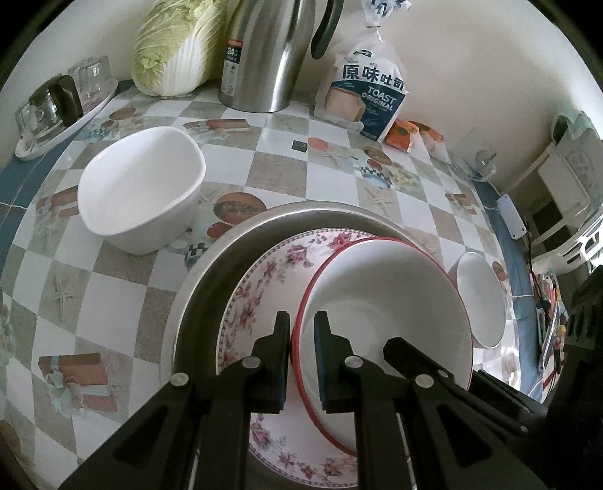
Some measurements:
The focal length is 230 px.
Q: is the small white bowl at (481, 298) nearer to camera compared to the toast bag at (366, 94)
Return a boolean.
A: true
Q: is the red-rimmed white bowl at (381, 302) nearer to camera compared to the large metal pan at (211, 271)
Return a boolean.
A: false
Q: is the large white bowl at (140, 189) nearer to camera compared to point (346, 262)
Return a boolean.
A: false
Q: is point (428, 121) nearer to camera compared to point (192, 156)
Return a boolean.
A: false
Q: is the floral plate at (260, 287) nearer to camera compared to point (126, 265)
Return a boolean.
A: true
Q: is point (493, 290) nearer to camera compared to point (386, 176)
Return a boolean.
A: true
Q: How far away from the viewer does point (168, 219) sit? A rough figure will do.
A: The depth is 144 millimeters.
